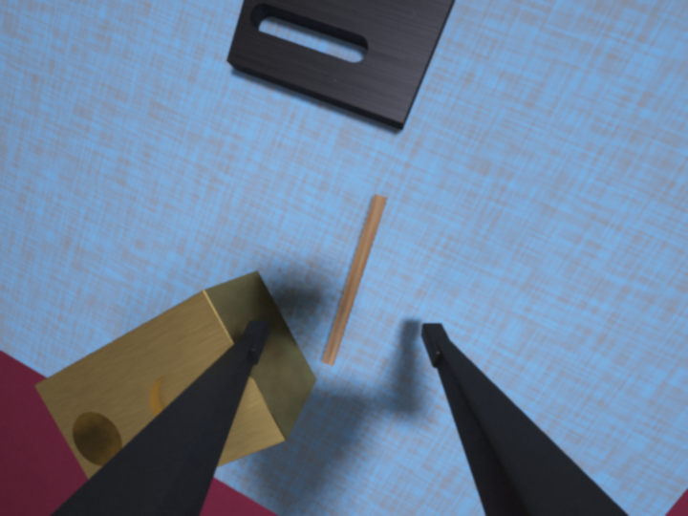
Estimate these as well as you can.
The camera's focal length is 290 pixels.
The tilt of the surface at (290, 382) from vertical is 0 deg.
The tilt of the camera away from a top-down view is 12 deg.
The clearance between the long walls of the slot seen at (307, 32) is 0.015m.
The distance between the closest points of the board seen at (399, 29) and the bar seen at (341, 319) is 0.041m.
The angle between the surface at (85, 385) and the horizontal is 0 deg.
